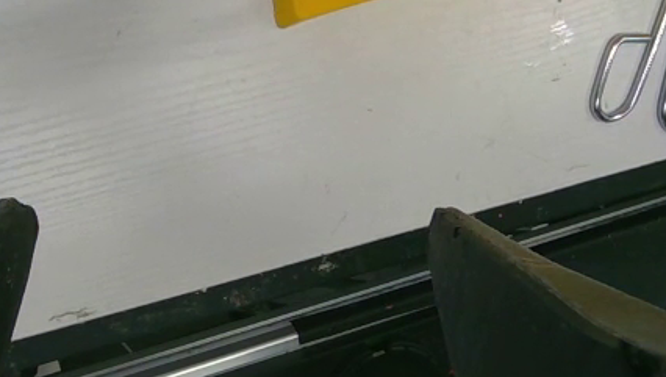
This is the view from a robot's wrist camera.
Operator: Identify whichever of point (x=551, y=75) and point (x=149, y=22) lies farther from the camera.
(1) point (x=551, y=75) (2) point (x=149, y=22)
Robot: (1) point (x=551, y=75)
Operator: Which has the larger depth value, point (x=214, y=376) or point (x=558, y=338)?
(1) point (x=558, y=338) (2) point (x=214, y=376)
Robot: (2) point (x=214, y=376)
Operator: closer to camera: point (x=174, y=69) or point (x=460, y=61)?
(1) point (x=174, y=69) (2) point (x=460, y=61)
Robot: (1) point (x=174, y=69)
Operator: Camera distance of point (x=282, y=94)?
(1) 625 millimeters (2) 314 millimeters
Robot: (2) 314 millimeters
Operator: Find the real distance, not the image one, between point (x=558, y=338) and point (x=214, y=376).
(1) 413 millimeters (2) 282 millimeters
Robot: (2) 282 millimeters
